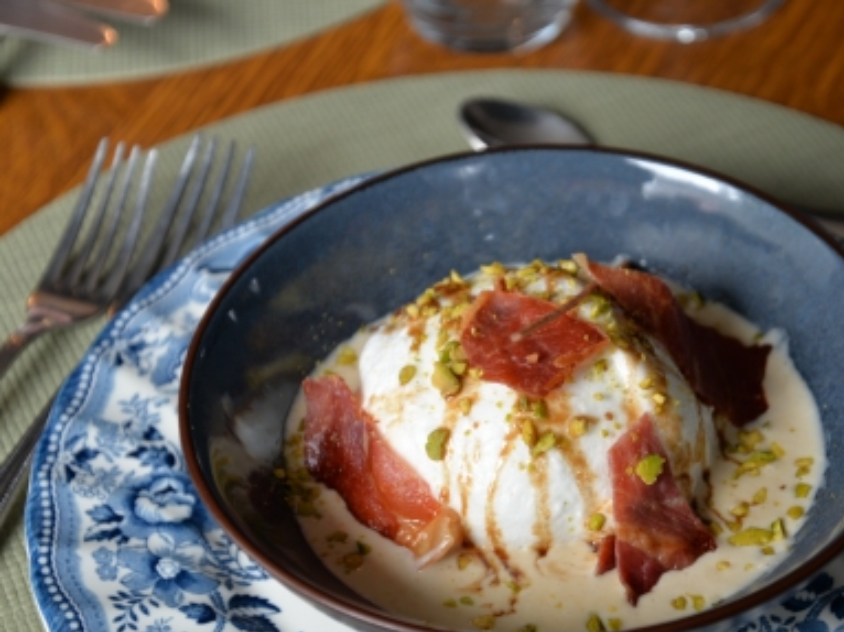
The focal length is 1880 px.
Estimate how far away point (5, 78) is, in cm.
58.4
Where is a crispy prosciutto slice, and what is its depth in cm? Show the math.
Location: (373, 474)
Opposite edges: (303, 384), (441, 556)
Apparent size = √((441 - 303)² + (556 - 384)²) = 221 px
True size ≈ 5.1 cm
Depth = focal length · true size / apparent size = 1880 · 5.1 / 221 = 43.4 cm
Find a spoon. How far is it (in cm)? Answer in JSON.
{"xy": [560, 128], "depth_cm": 54.4}
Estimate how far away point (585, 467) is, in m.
0.423
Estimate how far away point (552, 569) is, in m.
0.421
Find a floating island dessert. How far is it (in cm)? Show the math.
Location: (554, 454)
Opposite edges: (289, 463), (823, 441)
Apparent size = √((823 - 289)² + (463 - 441)²) = 534 px
True size ≈ 12.1 cm
Depth = focal length · true size / apparent size = 1880 · 12.1 / 534 = 42.6 cm
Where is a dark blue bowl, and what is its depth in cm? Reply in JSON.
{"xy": [538, 221], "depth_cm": 48.0}
